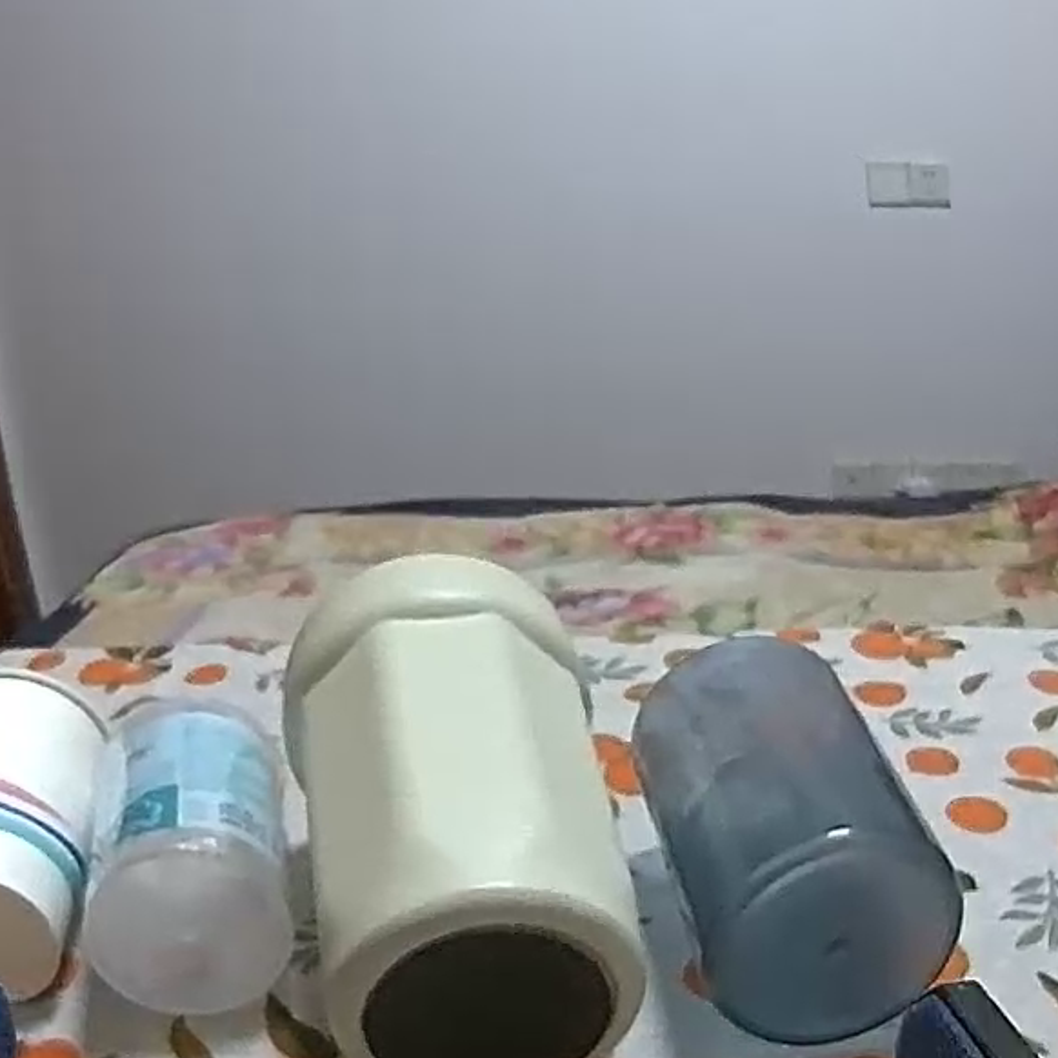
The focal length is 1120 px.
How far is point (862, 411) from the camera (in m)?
2.100
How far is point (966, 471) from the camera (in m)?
2.115
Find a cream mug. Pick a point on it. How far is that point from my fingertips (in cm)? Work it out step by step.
Where the fingertips would meet: at (464, 974), depth ≈ 12.9 cm
Cream mug: at (468, 808), depth ≈ 23.3 cm
Forward = object depth − fingertip depth = 23.3 − 12.9 = 10.4 cm
Right of the fingertips ≈ 0.2 cm
Down from the fingertips ≈ -0.7 cm
Straight-line distance = √(forward² + right² + down²) = √(10.4² + 0.2² + (-0.7)²) = 10.4 cm
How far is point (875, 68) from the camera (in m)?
1.808
